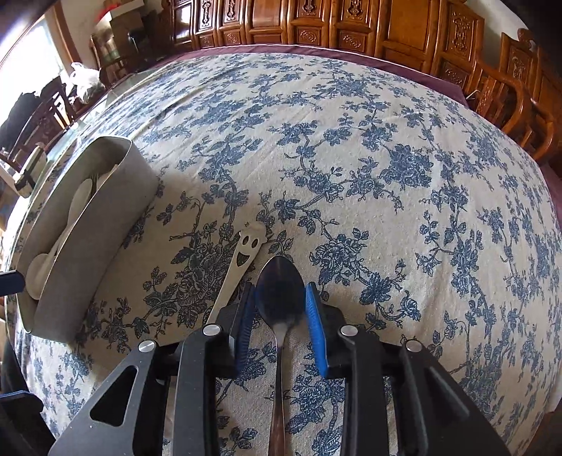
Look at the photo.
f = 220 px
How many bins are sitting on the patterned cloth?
One

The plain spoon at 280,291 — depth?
12.0 centimetres

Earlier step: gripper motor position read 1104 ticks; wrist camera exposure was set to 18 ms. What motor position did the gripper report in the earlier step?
The gripper reported a motor position of 1104 ticks.

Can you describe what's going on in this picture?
A black two-fingered gripper with blue tips reaches toward a spoon on a table covered in a blue and white floral cloth, with another utensil and a bin of utensils nearby.

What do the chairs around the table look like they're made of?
Carved wood

